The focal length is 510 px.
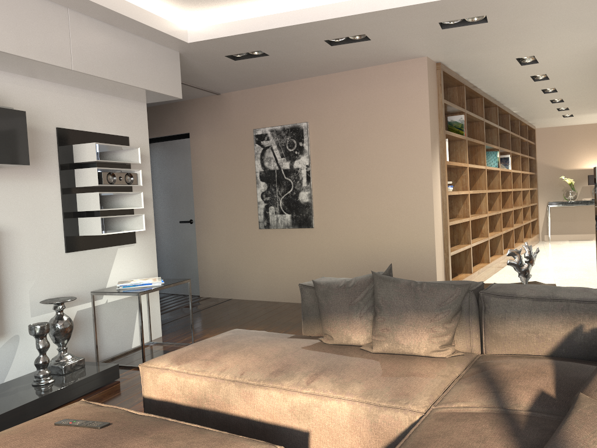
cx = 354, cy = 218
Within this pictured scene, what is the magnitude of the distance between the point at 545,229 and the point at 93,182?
9.84 meters

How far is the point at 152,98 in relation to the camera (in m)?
4.38

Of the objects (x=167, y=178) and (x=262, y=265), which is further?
(x=167, y=178)

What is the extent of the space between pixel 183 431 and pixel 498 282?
210 inches

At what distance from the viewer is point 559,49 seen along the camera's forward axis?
496cm

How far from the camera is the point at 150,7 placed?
390 centimetres

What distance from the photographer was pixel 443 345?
2.40 metres

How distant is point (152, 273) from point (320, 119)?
2.35 metres

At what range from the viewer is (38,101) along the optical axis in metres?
3.55

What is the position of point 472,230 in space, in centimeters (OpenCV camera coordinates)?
(161, 15, 704)

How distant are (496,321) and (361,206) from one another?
3086 mm

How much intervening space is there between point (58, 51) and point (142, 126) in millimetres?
1269

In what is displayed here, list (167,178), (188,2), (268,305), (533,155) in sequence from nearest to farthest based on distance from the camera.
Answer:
(188,2), (268,305), (167,178), (533,155)

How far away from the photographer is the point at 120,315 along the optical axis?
4197 mm

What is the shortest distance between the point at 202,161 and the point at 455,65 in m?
3.26

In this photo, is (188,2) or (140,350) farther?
(140,350)

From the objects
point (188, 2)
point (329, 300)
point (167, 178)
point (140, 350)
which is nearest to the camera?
point (329, 300)

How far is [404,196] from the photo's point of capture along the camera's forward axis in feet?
17.0

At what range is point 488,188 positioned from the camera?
7819 millimetres

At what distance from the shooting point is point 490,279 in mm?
6755

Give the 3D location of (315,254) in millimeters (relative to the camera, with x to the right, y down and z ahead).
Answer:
(-444, 391, 5711)

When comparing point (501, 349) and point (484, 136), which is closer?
point (501, 349)

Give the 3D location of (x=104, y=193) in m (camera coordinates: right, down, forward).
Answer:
(-1.86, -0.19, 3.81)
